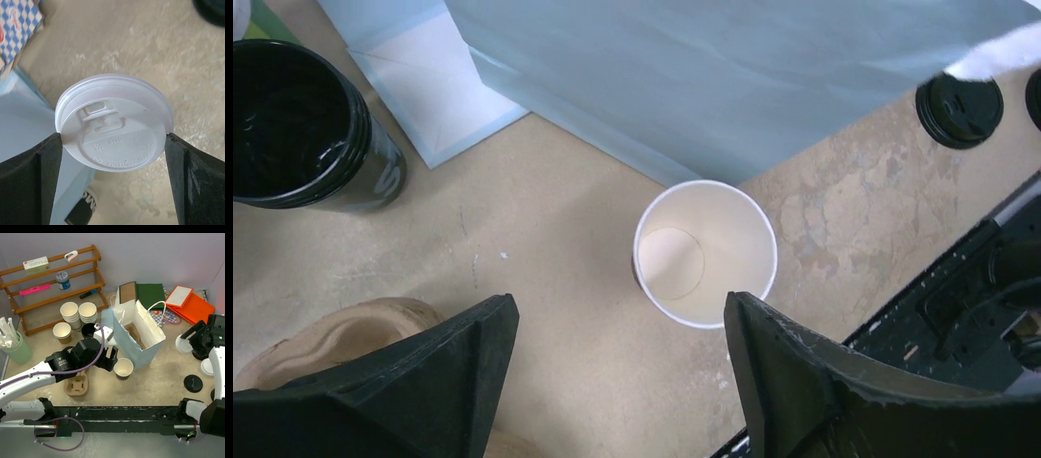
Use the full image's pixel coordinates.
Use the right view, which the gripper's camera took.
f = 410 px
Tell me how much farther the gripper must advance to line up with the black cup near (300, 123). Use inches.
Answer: Estimated 6.1 in.
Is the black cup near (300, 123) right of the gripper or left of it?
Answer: Left, that's it.
